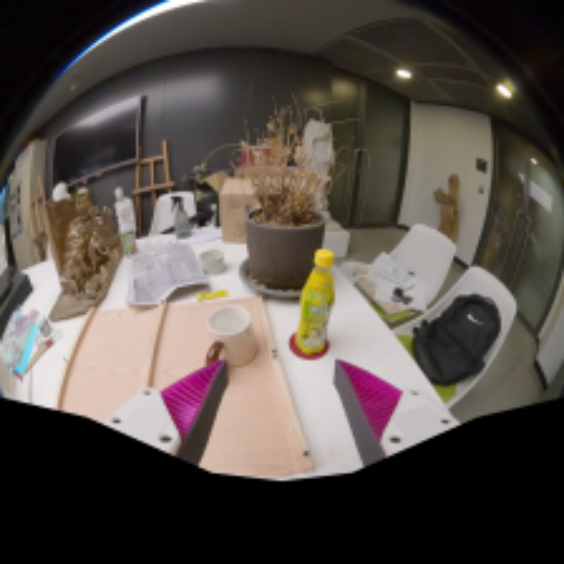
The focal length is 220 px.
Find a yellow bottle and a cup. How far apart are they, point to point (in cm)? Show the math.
Yellow bottle: pixel (318, 295), depth ≈ 37.5 cm
Cup: pixel (230, 326), depth ≈ 45.9 cm
Difference across the image ≈ 18.8 cm
Depth difference = 45.9 − 37.5 = 8.4 cm
Straight-line distance = √(difference across the image² + depth difference²) = √(18.8² + 8.4²) = 20.6 cm
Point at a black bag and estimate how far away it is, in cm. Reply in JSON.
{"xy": [449, 348], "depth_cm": 66.4}
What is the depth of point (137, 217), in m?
2.140
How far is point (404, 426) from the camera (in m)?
0.068
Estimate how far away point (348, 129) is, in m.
2.525
